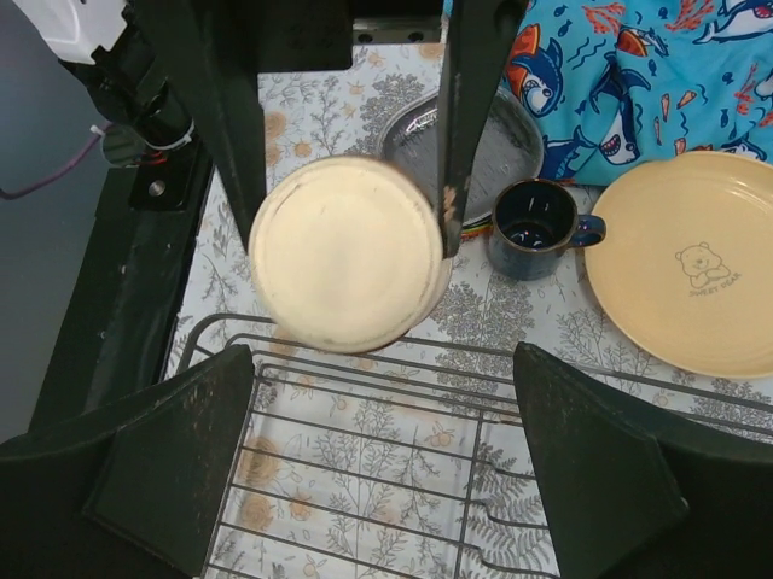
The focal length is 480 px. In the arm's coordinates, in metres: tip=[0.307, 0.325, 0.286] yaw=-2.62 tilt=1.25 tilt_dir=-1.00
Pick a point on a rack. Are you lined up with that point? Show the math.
Rack: pixel (382, 465)
Where the gripper would land if lowered straight down: (432, 433)
Error right in the picture ≈ -0.043 m
Error up in the picture ≈ -0.025 m
Picture right, in the arm's axes = (cos(yaw), sin(yaw)) = (cos(-2.62), sin(-2.62)) = (-0.867, -0.498)
Picture up, in the arm's axes = (-sin(yaw), cos(yaw)) = (0.498, -0.867)
Move = error right * picture right + error up * picture up = -0.043 * (-0.867, -0.498) + (-0.025) * (0.498, -0.867) = (0.025, 0.043) m
Target = tip + move = (0.307, 0.325) + (0.025, 0.043) = (0.332, 0.368) m
Length of the move = sqrt(0.025^2 + 0.043^2) = 0.050 m
Lined up (within 0.02 m)? 0.050 >= 0.02, so no
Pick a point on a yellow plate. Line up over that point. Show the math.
Yellow plate: pixel (680, 272)
Where the gripper would land if lowered straight down: (432, 433)
Error right in the picture ≈ 0.217 m
Error up in the picture ≈ 0.128 m
Picture right, in the arm's axes = (cos(yaw), sin(yaw)) = (cos(-2.62), sin(-2.62)) = (-0.867, -0.498)
Picture up, in the arm's axes = (-sin(yaw), cos(yaw)) = (0.498, -0.867)
Move = error right * picture right + error up * picture up = 0.217 * (-0.867, -0.498) + 0.128 * (0.498, -0.867) = (-0.124, -0.219) m
Target = tip + move = (0.307, 0.325) + (-0.124, -0.219) = (0.183, 0.106) m
Length of the move = sqrt((-0.124)^2 + (-0.219)^2) = 0.252 m
Lined up before the move (within 0.02 m)? 0.252 >= 0.02, so no
